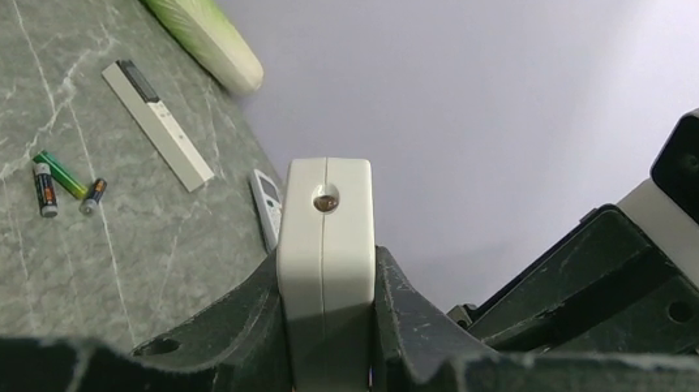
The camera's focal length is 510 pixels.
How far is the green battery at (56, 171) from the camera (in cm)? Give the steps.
Actual size ≈ 4.5 cm
Endpoints: (38, 154), (85, 197)
Size in the image = sqrt((85 - 38)^2 + (197 - 154)^2) = 64 px
Distance from the camera = focal length * actual size / size in the image = 510 * 4.5 / 64 = 35.9 cm
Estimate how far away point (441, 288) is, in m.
0.84
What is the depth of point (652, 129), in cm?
75.6
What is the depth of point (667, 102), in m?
0.75
